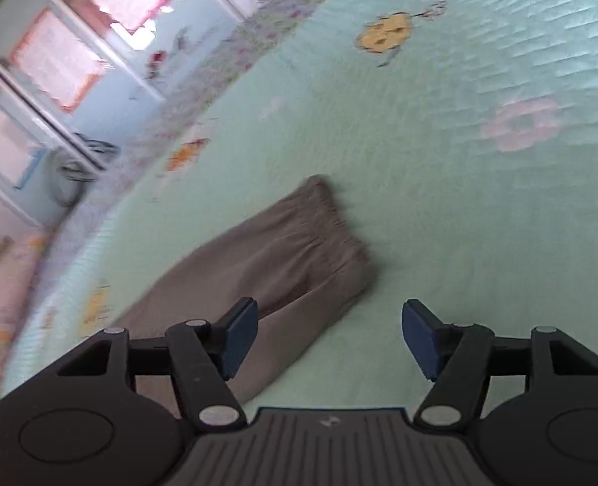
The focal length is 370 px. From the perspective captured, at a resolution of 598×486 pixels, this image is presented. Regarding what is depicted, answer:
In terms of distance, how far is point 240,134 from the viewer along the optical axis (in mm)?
497

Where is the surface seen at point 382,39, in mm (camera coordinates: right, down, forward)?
(90, -226, 370)

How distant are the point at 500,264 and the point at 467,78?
158 mm

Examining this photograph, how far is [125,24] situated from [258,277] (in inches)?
91.24

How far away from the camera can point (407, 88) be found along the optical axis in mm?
287

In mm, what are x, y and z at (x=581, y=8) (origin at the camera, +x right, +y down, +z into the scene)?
(214, -178, 185)

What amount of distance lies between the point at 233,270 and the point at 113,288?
0.329 metres

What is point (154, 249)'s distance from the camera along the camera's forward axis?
48.0cm

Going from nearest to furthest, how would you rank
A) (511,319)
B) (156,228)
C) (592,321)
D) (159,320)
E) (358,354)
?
(592,321), (511,319), (358,354), (159,320), (156,228)

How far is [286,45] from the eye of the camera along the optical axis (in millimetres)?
608

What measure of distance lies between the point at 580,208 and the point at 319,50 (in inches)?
17.18

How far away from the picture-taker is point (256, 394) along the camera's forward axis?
0.220 metres

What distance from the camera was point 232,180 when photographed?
42.8 cm

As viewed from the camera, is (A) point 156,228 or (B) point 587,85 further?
(A) point 156,228

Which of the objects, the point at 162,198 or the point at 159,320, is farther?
the point at 162,198

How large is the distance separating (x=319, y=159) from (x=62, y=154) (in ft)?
8.413

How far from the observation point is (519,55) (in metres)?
0.213

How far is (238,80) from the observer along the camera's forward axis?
0.679 meters

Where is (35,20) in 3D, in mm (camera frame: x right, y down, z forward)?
(-1719, -1335, 1632)

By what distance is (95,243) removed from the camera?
77.1 centimetres

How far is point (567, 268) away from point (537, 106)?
0.363ft

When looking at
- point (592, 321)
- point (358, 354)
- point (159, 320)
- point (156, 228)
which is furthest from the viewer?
point (156, 228)

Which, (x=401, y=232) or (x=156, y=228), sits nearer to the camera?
(x=401, y=232)
